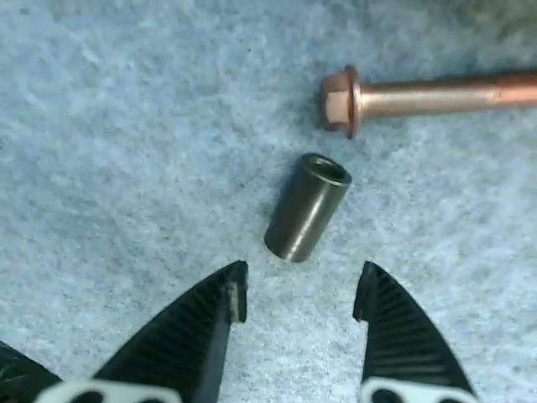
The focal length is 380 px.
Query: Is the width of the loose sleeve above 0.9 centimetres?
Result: yes
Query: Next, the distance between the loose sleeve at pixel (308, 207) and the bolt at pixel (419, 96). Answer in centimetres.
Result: 4.8
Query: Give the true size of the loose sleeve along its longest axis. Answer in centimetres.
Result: 4.0
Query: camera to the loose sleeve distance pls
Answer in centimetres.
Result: 12.6
